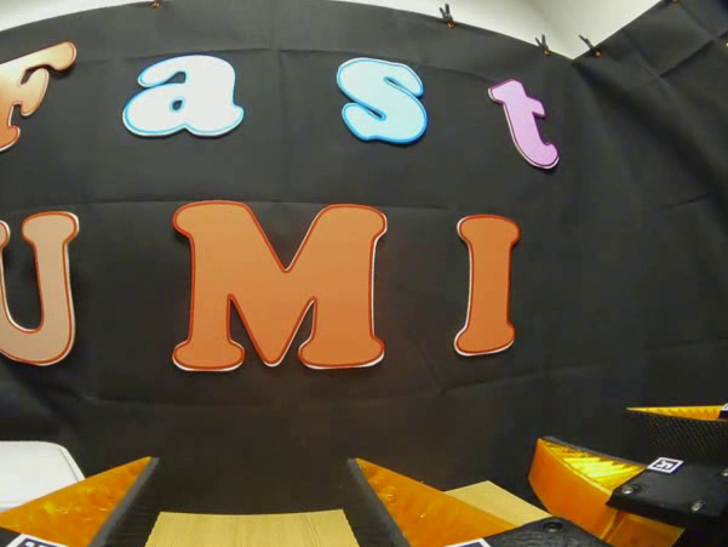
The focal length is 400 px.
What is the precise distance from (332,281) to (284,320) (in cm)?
11.5

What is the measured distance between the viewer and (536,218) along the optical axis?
0.847 metres

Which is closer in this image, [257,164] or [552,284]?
[257,164]

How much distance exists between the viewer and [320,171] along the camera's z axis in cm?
69.1

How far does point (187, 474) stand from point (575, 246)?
1.057 m

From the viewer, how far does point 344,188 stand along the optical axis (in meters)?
0.702

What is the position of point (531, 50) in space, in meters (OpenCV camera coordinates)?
(0.566, -0.726, 0.905)

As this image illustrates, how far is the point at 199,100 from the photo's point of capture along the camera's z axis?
63.8 cm

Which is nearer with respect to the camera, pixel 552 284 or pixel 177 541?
pixel 177 541

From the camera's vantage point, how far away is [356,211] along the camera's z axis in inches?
27.58

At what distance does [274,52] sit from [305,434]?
2.866 ft

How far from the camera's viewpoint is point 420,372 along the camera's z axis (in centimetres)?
74.0

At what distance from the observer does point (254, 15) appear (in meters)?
0.681

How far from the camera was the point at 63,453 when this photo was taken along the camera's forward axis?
389mm

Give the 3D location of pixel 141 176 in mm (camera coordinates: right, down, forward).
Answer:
(-386, -204, 587)

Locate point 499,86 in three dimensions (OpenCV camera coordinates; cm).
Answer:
(38.2, -51.9, 84.4)

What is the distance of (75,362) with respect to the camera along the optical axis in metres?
0.533

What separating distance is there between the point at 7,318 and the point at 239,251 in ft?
1.574

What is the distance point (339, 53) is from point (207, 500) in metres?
1.099

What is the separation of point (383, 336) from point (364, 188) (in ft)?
1.021

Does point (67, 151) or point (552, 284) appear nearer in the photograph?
point (67, 151)
